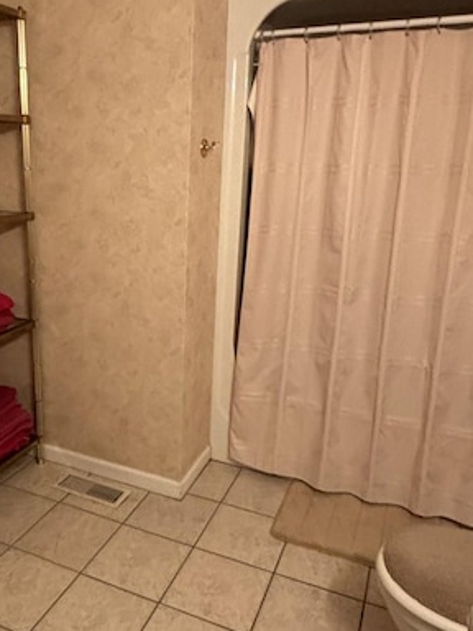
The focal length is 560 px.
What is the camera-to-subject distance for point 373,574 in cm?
192

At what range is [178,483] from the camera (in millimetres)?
2211

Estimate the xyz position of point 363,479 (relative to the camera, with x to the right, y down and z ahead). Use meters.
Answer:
(0.46, 0.62, 2.26)

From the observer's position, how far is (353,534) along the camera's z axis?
82.7 inches

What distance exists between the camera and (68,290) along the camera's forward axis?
83.8 inches

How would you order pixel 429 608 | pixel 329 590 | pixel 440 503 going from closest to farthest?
pixel 429 608 < pixel 329 590 < pixel 440 503

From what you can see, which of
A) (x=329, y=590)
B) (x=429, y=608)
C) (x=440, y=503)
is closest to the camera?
(x=429, y=608)

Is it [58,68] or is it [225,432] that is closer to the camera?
[58,68]

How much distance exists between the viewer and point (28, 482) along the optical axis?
87.6 inches

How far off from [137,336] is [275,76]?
107 cm

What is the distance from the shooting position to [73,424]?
7.49 feet

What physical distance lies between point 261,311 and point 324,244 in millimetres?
350

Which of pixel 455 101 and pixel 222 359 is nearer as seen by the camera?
pixel 455 101

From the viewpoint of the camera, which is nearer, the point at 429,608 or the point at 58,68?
the point at 429,608

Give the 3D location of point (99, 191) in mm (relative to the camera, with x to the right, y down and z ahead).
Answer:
(-512, -456, 1991)

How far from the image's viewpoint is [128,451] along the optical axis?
224 centimetres

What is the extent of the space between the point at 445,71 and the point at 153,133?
0.96 metres

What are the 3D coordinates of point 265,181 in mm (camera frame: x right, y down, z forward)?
(90, -504, 2118)

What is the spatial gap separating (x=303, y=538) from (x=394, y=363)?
2.29ft

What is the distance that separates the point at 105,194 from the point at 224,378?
0.91 m

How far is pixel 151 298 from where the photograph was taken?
6.67ft

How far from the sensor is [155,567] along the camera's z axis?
1.85m

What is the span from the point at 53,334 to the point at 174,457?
2.26 feet
